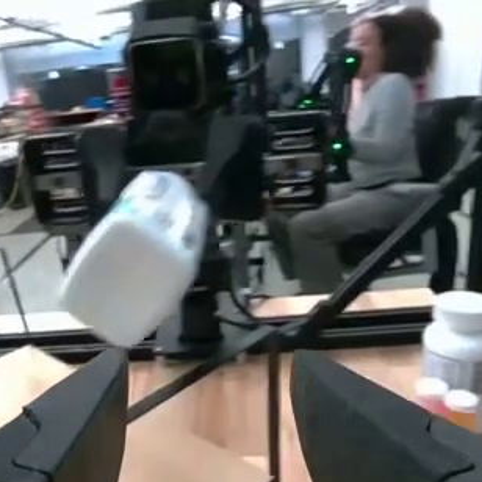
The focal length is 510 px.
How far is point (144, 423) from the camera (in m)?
0.50
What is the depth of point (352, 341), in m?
0.67
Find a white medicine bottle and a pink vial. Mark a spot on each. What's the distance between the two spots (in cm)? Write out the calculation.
White medicine bottle: pixel (462, 338), depth ~ 45.9 cm
Pink vial: pixel (431, 388), depth ~ 46.6 cm
Gap across the image ~ 5.3 cm
Depth gap = 46.6 - 45.9 = 0.7 cm
Distance = sqrt(gap across the image**2 + depth gap**2) = sqrt(5.3**2 + 0.7**2) = 5.3 cm
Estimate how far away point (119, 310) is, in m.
0.16
